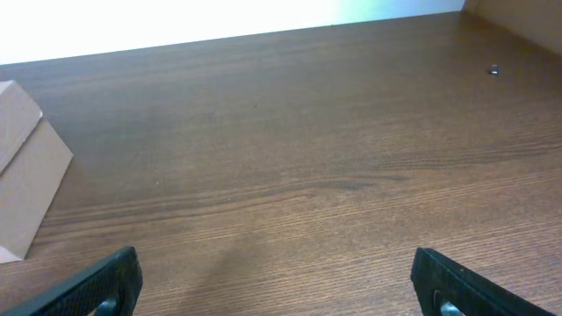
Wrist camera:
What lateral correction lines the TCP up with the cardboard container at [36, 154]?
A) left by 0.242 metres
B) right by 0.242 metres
A
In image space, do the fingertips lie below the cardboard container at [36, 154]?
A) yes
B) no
A
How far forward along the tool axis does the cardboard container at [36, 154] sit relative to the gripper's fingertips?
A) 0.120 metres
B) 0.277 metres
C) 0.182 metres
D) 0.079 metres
C
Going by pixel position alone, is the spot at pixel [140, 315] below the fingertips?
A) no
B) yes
B
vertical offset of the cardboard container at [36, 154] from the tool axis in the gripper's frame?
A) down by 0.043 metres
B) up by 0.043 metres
A
